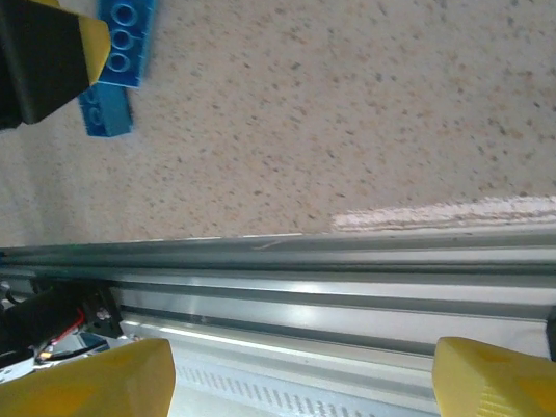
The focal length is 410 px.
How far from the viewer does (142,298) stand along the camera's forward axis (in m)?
0.417

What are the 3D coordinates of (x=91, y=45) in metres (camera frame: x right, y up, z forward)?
(-0.095, 0.084, 0.211)

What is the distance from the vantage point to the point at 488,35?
0.160 meters

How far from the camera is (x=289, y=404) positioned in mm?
329

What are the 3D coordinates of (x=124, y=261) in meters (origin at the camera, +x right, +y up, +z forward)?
(-0.157, -0.054, 0.422)

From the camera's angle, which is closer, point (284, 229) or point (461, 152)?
point (461, 152)

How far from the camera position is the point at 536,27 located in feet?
0.489

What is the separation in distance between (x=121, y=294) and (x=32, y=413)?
0.403 meters

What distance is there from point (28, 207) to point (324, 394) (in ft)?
1.383

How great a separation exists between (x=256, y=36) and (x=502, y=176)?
147 millimetres

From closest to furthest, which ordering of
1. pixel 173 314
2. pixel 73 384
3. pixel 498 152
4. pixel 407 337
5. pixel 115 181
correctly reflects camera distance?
pixel 73 384, pixel 498 152, pixel 407 337, pixel 115 181, pixel 173 314

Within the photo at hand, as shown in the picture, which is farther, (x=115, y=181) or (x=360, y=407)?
(x=115, y=181)

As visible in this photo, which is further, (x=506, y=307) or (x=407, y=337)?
(x=407, y=337)

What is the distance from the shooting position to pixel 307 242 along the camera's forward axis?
0.853 ft

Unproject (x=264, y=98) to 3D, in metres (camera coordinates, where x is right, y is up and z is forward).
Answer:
(-0.008, 0.064, 0.237)

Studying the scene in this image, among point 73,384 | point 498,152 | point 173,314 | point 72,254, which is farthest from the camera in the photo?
point 72,254

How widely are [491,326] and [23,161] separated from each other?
0.492 metres

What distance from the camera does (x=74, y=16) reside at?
0.199 meters

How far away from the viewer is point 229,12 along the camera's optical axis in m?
0.232

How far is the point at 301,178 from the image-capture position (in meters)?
0.241

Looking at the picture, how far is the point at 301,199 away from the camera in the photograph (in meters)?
0.247

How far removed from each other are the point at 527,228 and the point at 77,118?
359 millimetres

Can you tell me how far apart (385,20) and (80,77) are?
156mm
